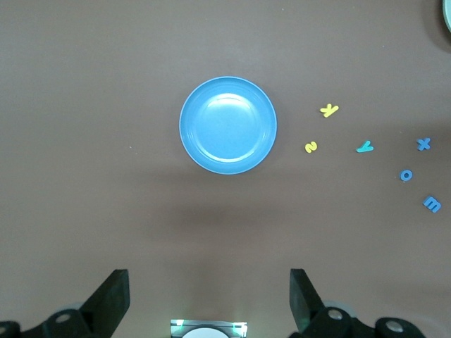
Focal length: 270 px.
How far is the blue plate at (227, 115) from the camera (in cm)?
54.8
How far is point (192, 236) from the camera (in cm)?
63.4
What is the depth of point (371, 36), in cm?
53.7
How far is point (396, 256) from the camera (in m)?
0.647
